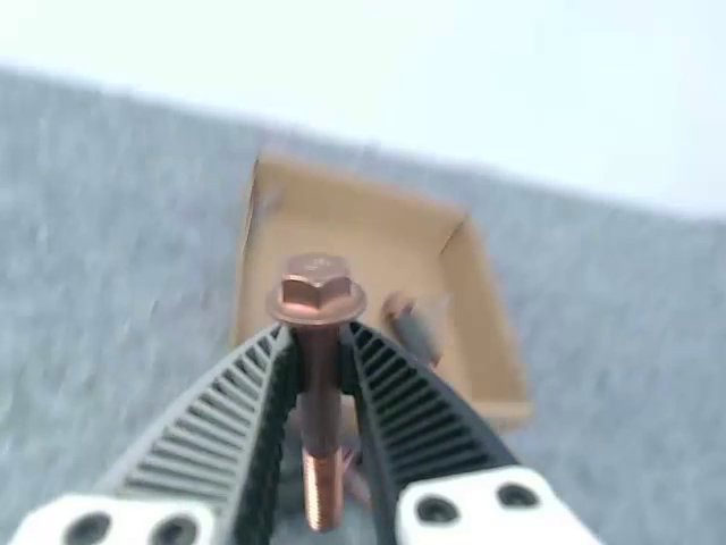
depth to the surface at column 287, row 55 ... 37.3cm
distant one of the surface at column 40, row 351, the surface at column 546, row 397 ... the surface at column 546, row 397
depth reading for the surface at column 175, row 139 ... 35.4cm
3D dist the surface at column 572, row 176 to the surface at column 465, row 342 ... 28.4cm
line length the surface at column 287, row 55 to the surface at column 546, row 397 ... 29.6cm
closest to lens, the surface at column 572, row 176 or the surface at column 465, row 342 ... the surface at column 465, row 342
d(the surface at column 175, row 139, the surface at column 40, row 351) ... 18.1cm
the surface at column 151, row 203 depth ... 30.6cm
